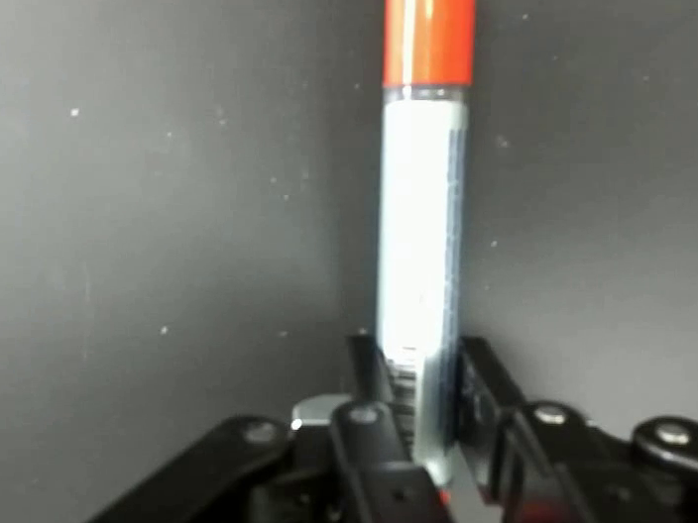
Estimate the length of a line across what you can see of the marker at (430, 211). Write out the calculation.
Physical size ≈ 1.7 cm
Edges: (381, 210), (460, 213)
Size in the image = √((460 − 381)² + (213 − 210)²) = 79 px
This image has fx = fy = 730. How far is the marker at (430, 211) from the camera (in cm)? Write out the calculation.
Depth = focal length × physical size / size in the image = 730 × 1.7 / 79 = 15.7 cm
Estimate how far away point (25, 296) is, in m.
0.181
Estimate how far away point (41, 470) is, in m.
0.185
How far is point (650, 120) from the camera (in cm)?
17.9
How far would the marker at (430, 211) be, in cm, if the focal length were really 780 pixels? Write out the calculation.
Depth = focal length × physical size / size in the image = 780 × 1.7 / 79 = 16.8 cm
